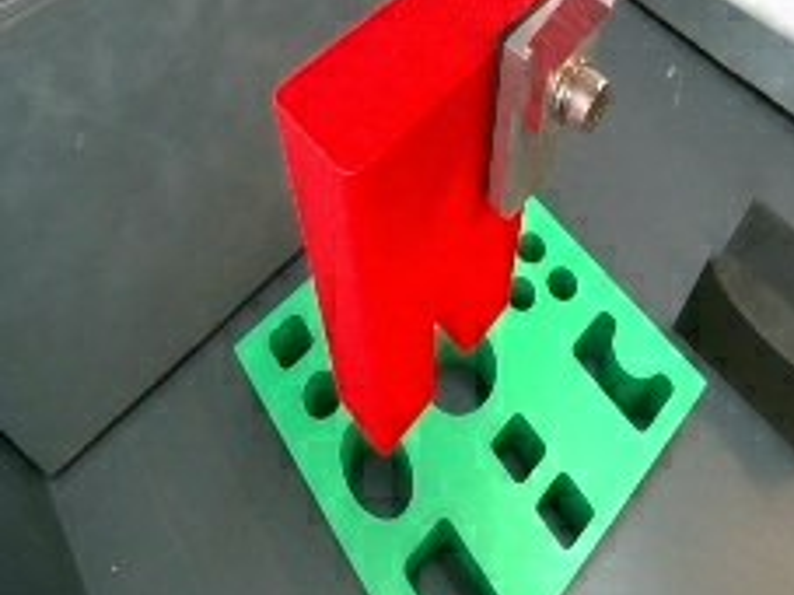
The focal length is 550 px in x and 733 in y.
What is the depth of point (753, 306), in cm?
43.5
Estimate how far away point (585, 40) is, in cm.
11.1
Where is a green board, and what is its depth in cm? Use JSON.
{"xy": [571, 400], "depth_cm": 35.7}
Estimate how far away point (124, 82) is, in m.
0.362
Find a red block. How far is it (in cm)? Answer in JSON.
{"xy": [386, 134], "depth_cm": 10.9}
